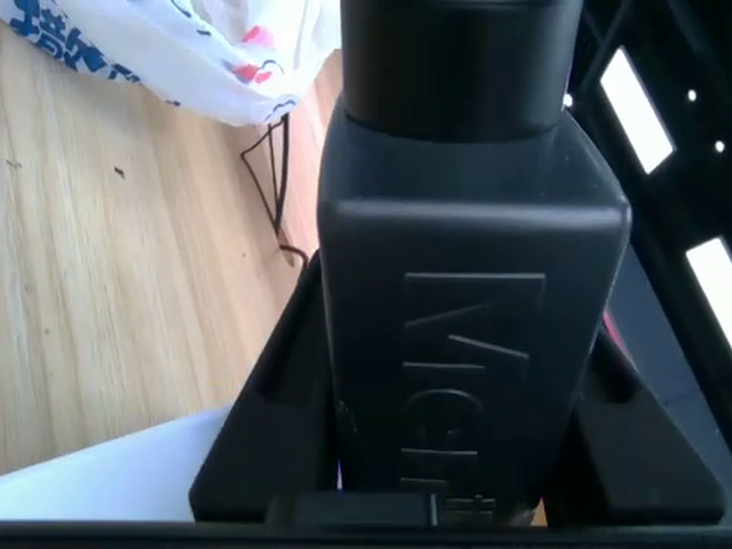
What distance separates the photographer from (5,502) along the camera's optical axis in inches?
4.05

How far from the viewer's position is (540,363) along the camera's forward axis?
0.220 ft

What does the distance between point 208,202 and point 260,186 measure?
14.5cm

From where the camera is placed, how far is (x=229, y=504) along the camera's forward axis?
6.8 cm

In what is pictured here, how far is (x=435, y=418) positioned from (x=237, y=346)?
23.1cm

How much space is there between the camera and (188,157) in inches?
12.62

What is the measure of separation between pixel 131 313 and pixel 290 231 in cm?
32.5

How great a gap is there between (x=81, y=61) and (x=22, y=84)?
0.122ft

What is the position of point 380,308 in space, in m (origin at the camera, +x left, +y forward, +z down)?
(-0.002, 0.063, 0.004)

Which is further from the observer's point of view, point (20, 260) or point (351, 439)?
point (20, 260)

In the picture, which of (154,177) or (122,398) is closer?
(122,398)

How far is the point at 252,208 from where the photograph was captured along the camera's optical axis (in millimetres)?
427

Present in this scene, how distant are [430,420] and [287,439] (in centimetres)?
2.1

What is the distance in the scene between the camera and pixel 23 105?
0.181 meters

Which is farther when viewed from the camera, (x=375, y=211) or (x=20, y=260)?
(x=20, y=260)

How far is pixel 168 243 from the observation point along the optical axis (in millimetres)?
251

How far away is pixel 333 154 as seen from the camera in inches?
2.58

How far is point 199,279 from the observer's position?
0.273 m

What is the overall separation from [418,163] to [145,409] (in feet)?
0.526

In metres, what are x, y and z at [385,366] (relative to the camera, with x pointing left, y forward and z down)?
(-0.003, 0.069, 0.013)

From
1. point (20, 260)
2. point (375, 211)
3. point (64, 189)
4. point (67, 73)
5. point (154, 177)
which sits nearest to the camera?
point (375, 211)

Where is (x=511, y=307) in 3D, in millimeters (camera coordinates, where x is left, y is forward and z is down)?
(-18, 62, 4)

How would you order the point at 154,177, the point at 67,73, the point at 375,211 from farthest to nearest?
the point at 154,177 > the point at 67,73 > the point at 375,211
